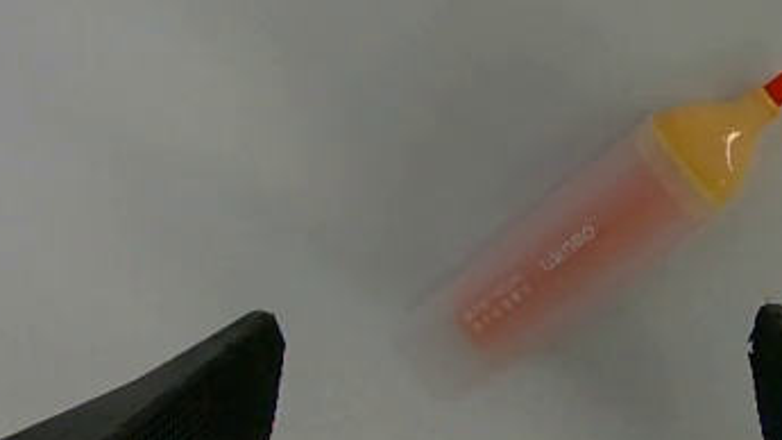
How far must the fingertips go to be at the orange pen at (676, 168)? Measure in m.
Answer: 0.050 m
